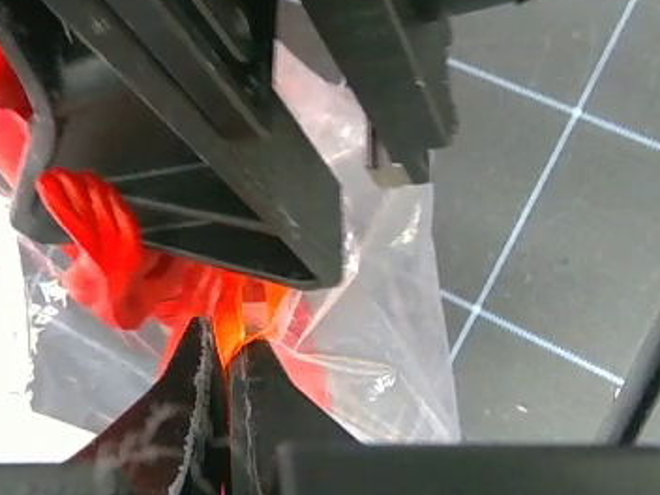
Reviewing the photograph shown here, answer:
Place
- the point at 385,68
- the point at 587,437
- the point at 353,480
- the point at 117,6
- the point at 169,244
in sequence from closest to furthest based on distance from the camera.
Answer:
the point at 353,480 → the point at 117,6 → the point at 385,68 → the point at 169,244 → the point at 587,437

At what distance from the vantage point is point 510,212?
14.24 inches

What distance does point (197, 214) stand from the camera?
0.14 metres

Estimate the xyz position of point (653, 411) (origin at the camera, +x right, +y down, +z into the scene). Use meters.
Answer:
(0.142, 0.073, 0.343)

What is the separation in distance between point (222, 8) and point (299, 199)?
4.2 cm

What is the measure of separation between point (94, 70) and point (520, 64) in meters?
0.31

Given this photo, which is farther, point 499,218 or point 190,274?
point 499,218

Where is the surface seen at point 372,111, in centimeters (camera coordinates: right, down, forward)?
(0.6, -2.1, 11.4)

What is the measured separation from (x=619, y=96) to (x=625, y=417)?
14.7cm

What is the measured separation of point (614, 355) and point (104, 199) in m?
0.28

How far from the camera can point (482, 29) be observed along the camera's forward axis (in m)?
0.37

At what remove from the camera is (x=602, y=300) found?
35.2 cm

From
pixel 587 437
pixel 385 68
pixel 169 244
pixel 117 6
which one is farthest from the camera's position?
pixel 587 437

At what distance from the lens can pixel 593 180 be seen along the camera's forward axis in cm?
35.8

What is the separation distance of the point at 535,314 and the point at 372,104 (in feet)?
0.87

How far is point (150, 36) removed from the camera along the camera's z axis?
0.08 meters

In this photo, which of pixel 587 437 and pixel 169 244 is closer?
pixel 169 244

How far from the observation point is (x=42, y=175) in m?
0.13

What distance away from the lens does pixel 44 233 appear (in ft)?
0.50

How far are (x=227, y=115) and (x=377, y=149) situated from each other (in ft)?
0.14

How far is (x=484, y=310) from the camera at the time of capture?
0.36 metres

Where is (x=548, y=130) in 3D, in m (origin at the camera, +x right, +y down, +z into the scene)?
(0.103, -0.056, 0.363)
